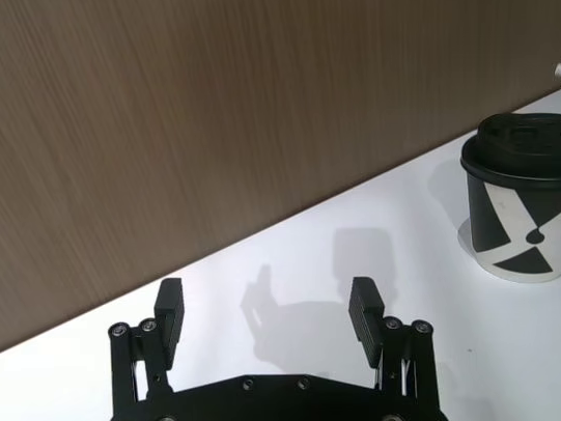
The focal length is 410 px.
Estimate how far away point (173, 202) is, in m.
0.385
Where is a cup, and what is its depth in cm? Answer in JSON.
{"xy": [524, 159], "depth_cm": 25.3}
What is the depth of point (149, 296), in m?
0.383
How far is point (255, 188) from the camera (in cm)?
42.0
